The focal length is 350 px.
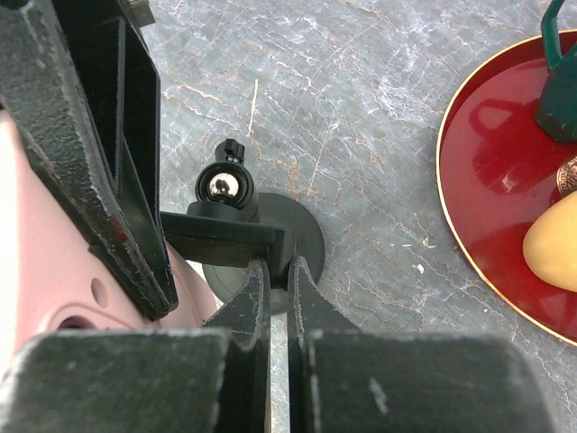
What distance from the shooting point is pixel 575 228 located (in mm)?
228

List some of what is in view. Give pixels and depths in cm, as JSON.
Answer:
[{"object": "pink case", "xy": [45, 299], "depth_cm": 5.8}]

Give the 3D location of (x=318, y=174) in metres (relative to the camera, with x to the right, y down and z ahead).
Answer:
(0.031, -0.042, 0.346)

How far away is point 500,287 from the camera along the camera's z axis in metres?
0.299

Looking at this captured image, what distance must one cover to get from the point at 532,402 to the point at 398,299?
293 millimetres

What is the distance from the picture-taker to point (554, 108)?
1.003 feet

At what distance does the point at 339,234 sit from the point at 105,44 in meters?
0.263

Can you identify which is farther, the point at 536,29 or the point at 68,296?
the point at 536,29

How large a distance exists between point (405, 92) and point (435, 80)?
1.38 inches

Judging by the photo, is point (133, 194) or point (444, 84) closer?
point (133, 194)

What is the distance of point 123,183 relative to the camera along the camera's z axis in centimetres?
9.6

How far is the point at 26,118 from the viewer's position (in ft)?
0.213

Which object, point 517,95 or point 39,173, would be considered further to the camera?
point 517,95

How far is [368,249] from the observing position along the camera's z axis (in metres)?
0.323

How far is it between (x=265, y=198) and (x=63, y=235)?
26.4cm

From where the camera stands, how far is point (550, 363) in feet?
0.936

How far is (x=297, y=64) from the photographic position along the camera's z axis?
1.256 feet

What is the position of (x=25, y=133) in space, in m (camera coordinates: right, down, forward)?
(-0.049, -0.016, 0.066)
